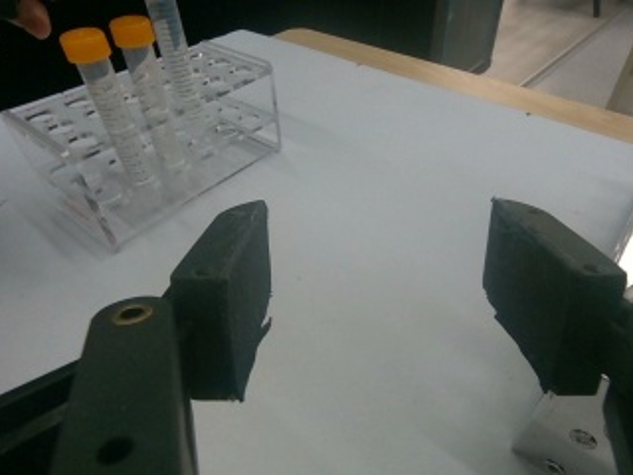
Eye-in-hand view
**Question:** the spot at (351,331) further than 10 centimeters from cam
**Answer:** Yes

**Question:** Camera-to-spot at (491,349) range?
**Answer:** Maybe 21.5 centimeters.

**Question:** How far into the scene is the spot at (584,414), counting from the camera?
**Answer:** Roughly 13.4 centimeters.

**Question:** Depth reading at the spot at (402,299)?
**Answer:** Depth: 24.2 centimeters.

**Question:** Do you think the spot at (364,125) or the spot at (345,351) is closer to the camera?
**Answer:** The spot at (345,351) is in front.

**Question:** What is the distance between the camera and the spot at (412,78)?
**Answer:** Depth: 50.3 centimeters.

**Question:** Between the spot at (364,125) and the spot at (491,349), what's the distance?
**Answer:** Looks like 24.0 centimeters.

**Question:** how far away is the spot at (345,351) from the spot at (584,414)
**Answer:** approx 11.3 centimeters

